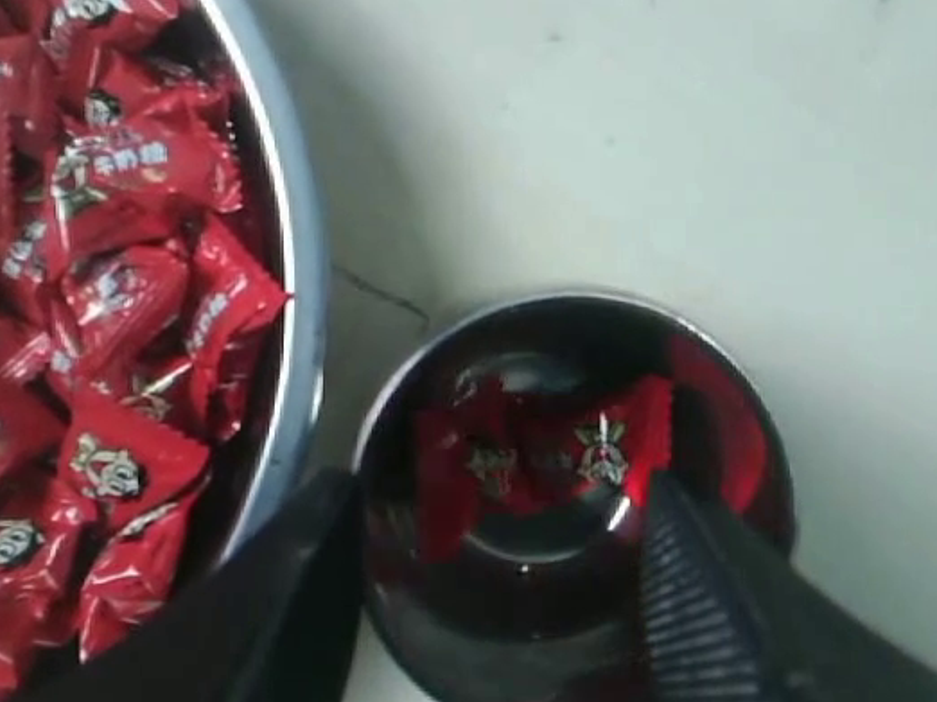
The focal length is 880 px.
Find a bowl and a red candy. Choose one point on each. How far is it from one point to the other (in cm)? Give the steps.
Bowl: at (546, 683), depth ~ 14.5 cm
Red candy: at (124, 460), depth ~ 17.8 cm
Offset in the image plane ~ 8.8 cm
Depth offset = 17.8 - 14.5 = 3.3 cm
Distance = sqrt(offset in the image plane**2 + depth offset**2) = sqrt(8.8**2 + 3.3**2) = 9.4 cm
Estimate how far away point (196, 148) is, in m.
0.177
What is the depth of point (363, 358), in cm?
20.7
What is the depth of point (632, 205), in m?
0.213
